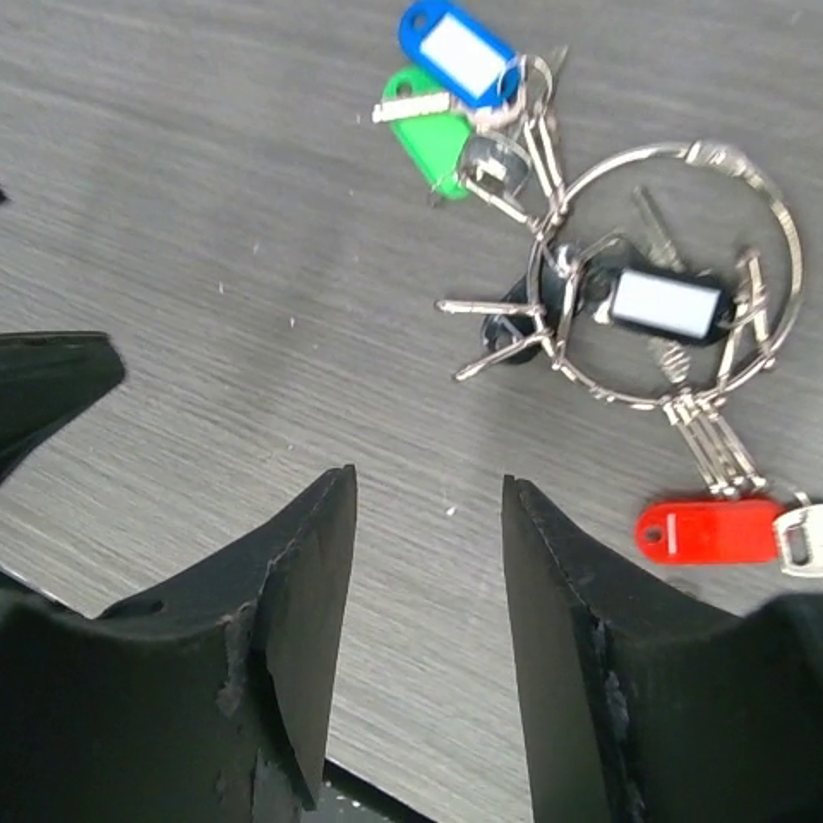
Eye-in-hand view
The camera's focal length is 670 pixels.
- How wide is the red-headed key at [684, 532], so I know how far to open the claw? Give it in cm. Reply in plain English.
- 2.1 centimetres or so.
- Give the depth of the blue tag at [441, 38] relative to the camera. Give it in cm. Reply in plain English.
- Maybe 22.2 centimetres.
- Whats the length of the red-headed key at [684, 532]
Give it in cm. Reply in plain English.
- close to 4.2 centimetres
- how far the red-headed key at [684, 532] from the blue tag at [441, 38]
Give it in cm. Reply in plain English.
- 18.2 centimetres
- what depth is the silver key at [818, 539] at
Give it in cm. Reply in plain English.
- Approximately 21.0 centimetres.
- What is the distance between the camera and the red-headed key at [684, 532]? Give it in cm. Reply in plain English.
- That's 21.8 centimetres.
